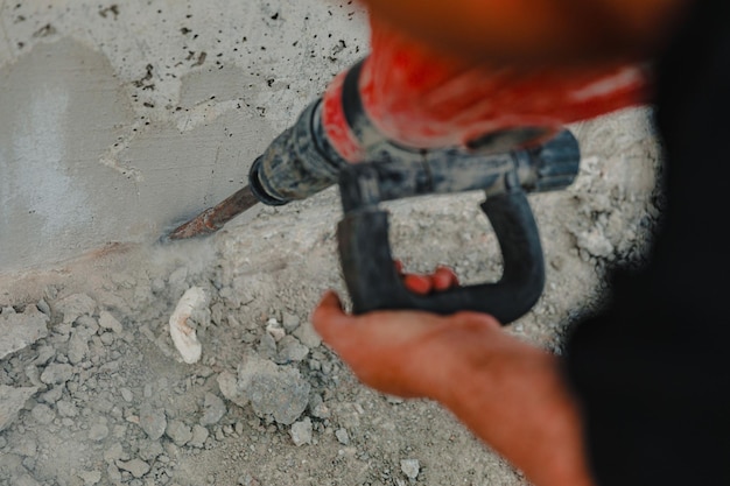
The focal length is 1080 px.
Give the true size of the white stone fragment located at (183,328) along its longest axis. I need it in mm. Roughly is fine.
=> 79
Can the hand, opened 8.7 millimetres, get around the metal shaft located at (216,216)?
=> no
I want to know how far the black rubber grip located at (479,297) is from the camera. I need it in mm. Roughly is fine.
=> 734
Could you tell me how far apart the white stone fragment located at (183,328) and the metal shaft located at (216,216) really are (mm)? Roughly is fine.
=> 168
